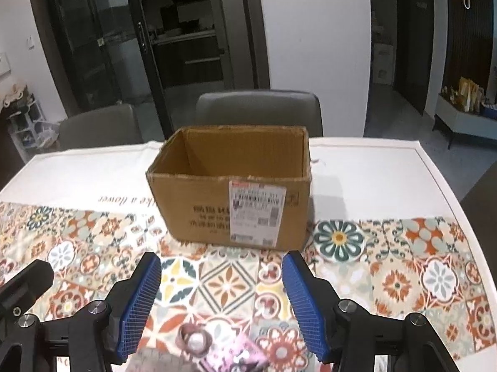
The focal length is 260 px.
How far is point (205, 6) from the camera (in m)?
2.848
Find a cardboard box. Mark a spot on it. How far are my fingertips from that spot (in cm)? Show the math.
Where the fingertips would meet: pixel (222, 259), depth ≈ 12.9 cm
Cardboard box: pixel (222, 184), depth ≈ 33.1 cm
Forward = object depth - fingertip depth = 33.1 - 12.9 = 20.2 cm
Right of the fingertips ≈ 0.1 cm
Down from the fingertips ≈ -4.2 cm
Distance = √(forward² + right² + down²) = √(20.2² + 0.1² + (-4.2)²) = 20.6 cm
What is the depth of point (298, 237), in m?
0.364
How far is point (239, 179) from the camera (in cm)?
31.7
